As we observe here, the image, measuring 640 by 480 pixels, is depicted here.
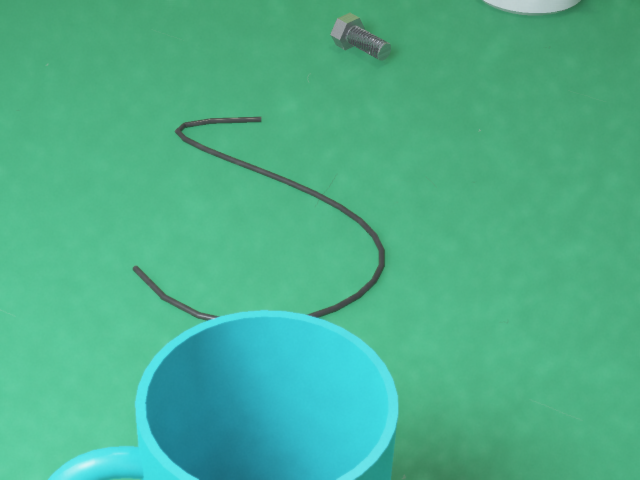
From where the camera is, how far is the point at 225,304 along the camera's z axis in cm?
58.1

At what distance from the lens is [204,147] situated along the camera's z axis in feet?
2.206

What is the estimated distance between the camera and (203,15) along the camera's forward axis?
2.590 ft

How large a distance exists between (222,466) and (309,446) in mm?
34

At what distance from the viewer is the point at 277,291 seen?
1.932 feet

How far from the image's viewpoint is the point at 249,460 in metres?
0.467

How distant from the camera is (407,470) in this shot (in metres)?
0.507

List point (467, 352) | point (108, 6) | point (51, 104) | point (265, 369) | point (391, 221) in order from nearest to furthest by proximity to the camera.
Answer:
point (265, 369) < point (467, 352) < point (391, 221) < point (51, 104) < point (108, 6)

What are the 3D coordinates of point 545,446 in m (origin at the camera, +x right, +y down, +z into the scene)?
(0.094, 0.086, 0.520)

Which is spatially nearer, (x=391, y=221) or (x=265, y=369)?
(x=265, y=369)

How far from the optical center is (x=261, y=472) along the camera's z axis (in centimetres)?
47.2

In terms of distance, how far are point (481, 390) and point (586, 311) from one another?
0.250 ft

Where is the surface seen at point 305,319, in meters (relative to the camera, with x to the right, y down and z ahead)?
(-0.005, 0.027, 0.421)

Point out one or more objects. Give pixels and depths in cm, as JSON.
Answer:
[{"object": "bolt", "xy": [358, 37], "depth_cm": 75.0}]

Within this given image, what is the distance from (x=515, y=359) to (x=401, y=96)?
0.218 meters

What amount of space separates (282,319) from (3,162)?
0.292 meters

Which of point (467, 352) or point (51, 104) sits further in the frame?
point (51, 104)

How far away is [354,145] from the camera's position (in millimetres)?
684
